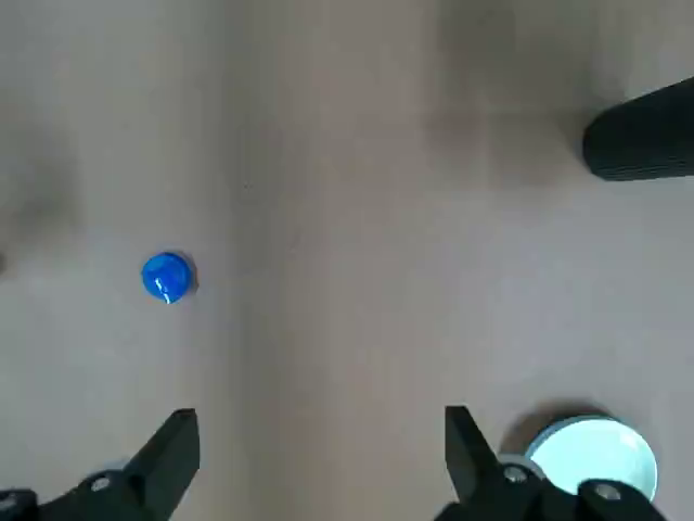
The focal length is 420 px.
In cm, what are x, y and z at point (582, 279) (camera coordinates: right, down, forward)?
(32.2, 2.3, 57.3)

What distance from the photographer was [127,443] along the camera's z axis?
61.0cm

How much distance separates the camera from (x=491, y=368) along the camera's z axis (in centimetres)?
59.1

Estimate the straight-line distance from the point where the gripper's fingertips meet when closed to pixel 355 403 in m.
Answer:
0.469

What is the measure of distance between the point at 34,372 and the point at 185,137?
40.3cm

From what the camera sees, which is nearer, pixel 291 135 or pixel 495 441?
pixel 291 135

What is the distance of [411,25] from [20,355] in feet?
2.303

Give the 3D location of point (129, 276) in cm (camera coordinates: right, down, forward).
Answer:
(-30.3, 1.9, 57.9)

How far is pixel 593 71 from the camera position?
53.5 centimetres

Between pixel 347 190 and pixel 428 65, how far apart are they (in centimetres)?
19.0

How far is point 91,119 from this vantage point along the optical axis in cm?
55.2

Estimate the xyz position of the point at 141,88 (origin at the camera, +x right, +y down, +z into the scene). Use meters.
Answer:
(-0.271, -0.228, 0.546)

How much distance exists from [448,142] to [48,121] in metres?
0.530

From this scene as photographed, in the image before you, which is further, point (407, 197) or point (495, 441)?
point (495, 441)

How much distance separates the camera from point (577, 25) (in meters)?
0.527

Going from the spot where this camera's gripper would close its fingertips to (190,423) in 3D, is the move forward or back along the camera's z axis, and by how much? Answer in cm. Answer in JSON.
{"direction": "back", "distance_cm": 2.4}

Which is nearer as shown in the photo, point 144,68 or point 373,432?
point 144,68

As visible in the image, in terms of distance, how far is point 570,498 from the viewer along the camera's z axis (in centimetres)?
9.6

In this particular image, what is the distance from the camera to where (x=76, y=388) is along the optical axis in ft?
1.967

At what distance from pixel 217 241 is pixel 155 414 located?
0.270 metres

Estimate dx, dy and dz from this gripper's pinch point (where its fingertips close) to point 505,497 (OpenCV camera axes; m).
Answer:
(0.042, -0.005, -0.067)

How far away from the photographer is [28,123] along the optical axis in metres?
0.553

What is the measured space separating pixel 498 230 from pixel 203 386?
18.35 inches

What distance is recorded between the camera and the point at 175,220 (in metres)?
0.568

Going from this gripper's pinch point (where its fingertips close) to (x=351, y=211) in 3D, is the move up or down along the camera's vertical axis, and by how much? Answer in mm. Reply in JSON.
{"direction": "up", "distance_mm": 123}
